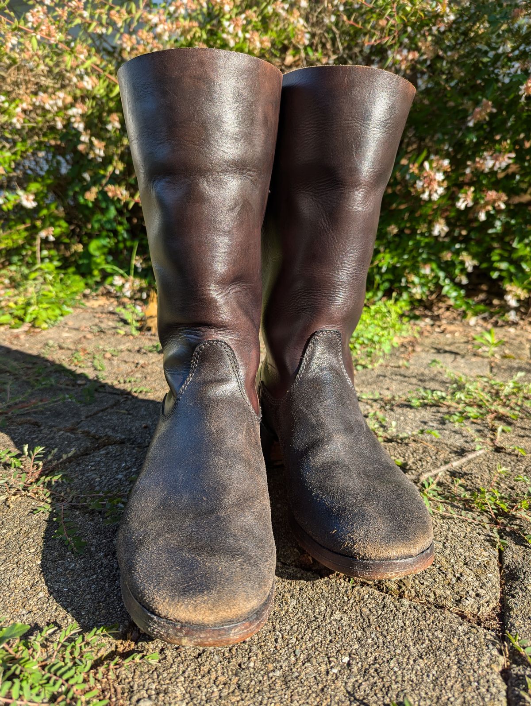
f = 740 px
In this picture, how far from the camera is the tall leather boot seen at [202, 345]?
[A] 141.5 cm
[B] 216.6 cm
[C] 92.5 cm
[D] 60.4 cm
=> D
What distance separates the boot sole seen at [194, 630] from the camera?
[A] 27.0 cm
[B] 45.6 cm
[C] 16.0 cm
=> B
From this vantage point, how far off is the boot shaft seen at [203, 192]?
[A] 276.7 cm
[B] 57.2 cm
[C] 125.8 cm
[D] 26.0 cm
=> B
How far away from the viewer does pixel [244, 84] sit?
[A] 90.5 cm
[B] 56.0 cm
=> B
Is it more than 22 cm from the camera to pixel [89, 582]?
[A] Yes
[B] No
=> A
How far would I have to move to get from the boot sole seen at [194, 630] to the tall leather boot seen at [202, 345] in a straight line?
[A] 12.1 cm
[B] 44.3 cm
[C] 23.1 cm
[D] 6.3 cm
=> C
Depth reading at pixel [322, 164]?
[A] 103.5 cm
[B] 61.0 cm
=> B
